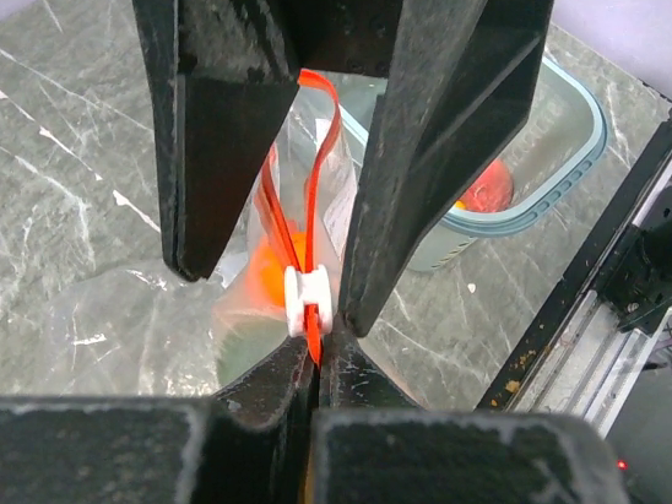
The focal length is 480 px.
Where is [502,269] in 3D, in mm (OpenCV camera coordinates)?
(186, 19, 531)

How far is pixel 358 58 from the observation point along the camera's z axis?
0.14m

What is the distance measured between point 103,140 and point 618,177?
24.58 inches

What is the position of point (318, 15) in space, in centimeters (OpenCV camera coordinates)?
(-0.5, -6.7, 13.6)

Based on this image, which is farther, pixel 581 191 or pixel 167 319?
pixel 581 191

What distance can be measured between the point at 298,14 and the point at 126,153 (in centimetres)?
45.5

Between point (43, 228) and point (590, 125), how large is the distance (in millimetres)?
528

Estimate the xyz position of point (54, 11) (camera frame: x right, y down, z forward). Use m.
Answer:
(-0.347, -0.297, 0.599)

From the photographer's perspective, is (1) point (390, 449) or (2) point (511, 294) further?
(2) point (511, 294)

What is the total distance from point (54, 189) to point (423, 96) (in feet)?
1.73

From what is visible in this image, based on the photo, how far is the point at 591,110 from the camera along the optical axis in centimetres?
40.4

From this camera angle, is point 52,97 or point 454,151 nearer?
point 454,151

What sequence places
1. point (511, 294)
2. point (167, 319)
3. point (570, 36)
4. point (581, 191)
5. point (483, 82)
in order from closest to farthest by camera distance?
point (483, 82) < point (167, 319) < point (511, 294) < point (581, 191) < point (570, 36)

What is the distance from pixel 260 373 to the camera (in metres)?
0.09

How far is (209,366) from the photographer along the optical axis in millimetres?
457

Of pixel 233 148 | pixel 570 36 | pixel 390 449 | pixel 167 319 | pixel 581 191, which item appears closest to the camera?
pixel 390 449

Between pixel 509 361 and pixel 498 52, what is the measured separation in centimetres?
45.0

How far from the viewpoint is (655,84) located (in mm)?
705

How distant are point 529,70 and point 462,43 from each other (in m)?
0.04

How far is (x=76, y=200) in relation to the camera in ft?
1.66

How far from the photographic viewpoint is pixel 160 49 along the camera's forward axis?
10.3 cm

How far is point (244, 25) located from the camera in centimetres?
12.0

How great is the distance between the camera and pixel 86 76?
56.8cm
